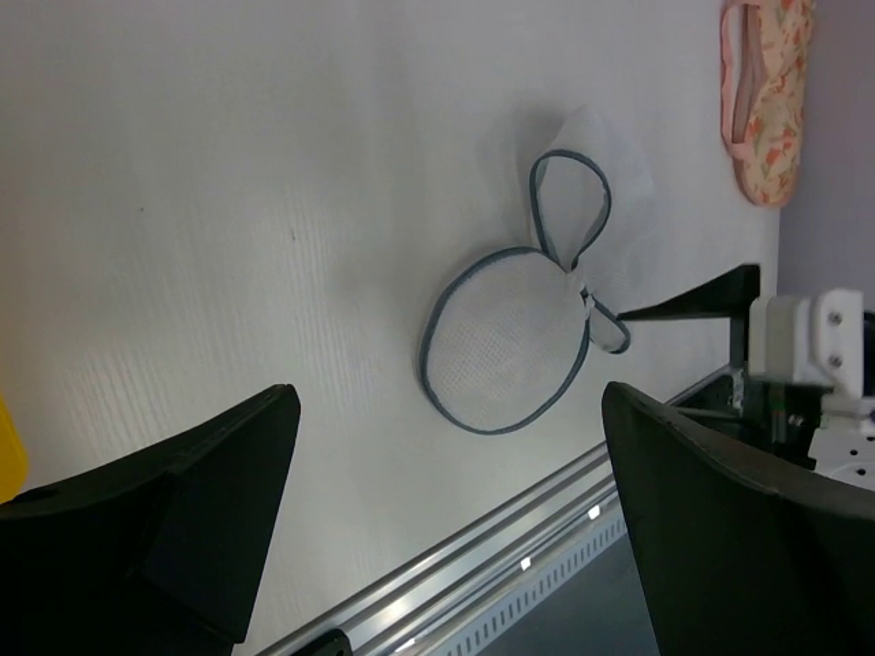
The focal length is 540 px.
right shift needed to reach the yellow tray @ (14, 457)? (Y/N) N
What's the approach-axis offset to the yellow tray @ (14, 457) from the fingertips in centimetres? 1.6 cm.
